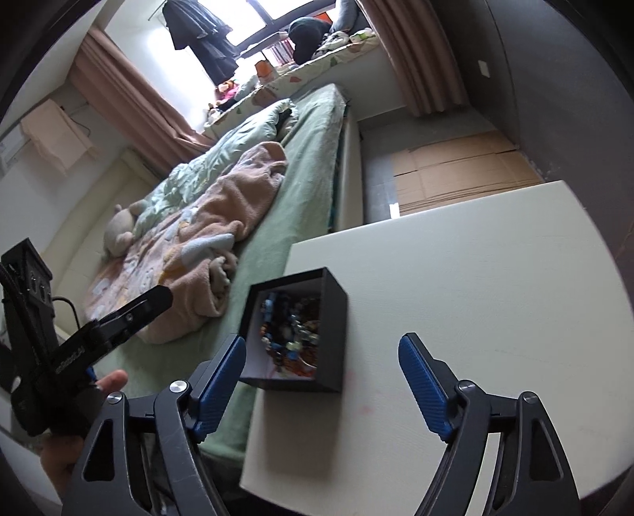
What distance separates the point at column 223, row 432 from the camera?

Roughly 25.4 centimeters

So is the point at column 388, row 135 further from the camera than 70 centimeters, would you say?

Yes

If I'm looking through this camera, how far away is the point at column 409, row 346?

Roughly 9.7 centimeters

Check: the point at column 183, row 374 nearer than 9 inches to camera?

No

